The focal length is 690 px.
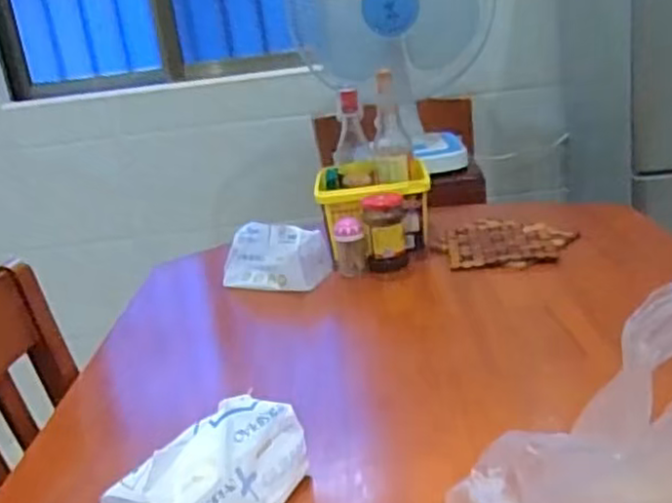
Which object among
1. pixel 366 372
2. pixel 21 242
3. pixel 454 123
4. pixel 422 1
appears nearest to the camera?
pixel 366 372

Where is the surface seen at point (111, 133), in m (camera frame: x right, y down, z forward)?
(-0.663, -0.350, 2.068)

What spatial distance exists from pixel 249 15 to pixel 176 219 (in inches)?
26.05

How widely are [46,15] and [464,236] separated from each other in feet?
5.103

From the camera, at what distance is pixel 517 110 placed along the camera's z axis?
1997 millimetres

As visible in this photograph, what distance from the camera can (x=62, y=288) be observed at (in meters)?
2.074

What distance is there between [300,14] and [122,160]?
69.0 cm

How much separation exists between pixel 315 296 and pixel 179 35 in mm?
1308

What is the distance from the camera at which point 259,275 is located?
3.605 ft

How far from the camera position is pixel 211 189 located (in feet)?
7.263

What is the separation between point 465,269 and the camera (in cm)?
105.6

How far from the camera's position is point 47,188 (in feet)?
6.680

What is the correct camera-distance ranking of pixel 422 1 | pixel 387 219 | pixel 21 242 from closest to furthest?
pixel 387 219, pixel 422 1, pixel 21 242

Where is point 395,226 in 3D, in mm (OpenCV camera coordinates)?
(92, -38, 1074)

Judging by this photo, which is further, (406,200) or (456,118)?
(456,118)

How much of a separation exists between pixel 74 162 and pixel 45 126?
0.126 meters

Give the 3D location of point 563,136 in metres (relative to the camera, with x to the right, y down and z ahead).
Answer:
(0.649, -0.327, 1.967)

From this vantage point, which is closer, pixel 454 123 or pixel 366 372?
pixel 366 372

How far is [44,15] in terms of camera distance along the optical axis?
205.9 cm

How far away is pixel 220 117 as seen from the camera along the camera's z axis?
218.2 cm

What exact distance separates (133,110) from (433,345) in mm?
1528

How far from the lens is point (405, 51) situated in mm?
1558

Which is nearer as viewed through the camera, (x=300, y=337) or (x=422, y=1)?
(x=300, y=337)
